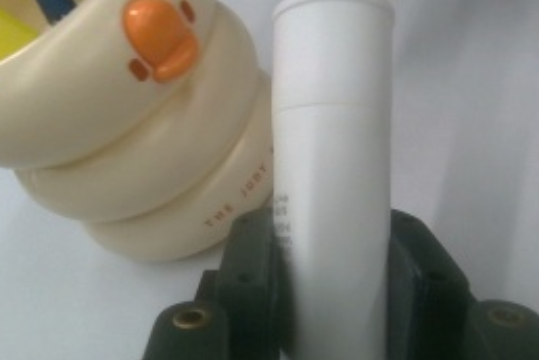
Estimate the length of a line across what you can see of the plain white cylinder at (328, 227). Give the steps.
Actual size ≈ 2.2 cm
Endpoints: (277, 227), (388, 228)
Size in the image = sqrt((388 - 277)^2 + (228 - 227)^2) = 111 px
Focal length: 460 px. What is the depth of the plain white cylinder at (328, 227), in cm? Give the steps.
Depth = focal length * actual size / size in the image = 460 * 2.2 / 111 = 9.1 cm
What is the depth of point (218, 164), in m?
0.162
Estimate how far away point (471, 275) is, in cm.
14.3
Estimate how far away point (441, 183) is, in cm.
16.4
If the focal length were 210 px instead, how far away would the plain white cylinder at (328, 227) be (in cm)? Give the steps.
Depth = focal length * actual size / size in the image = 210 * 2.2 / 111 = 4.2 cm
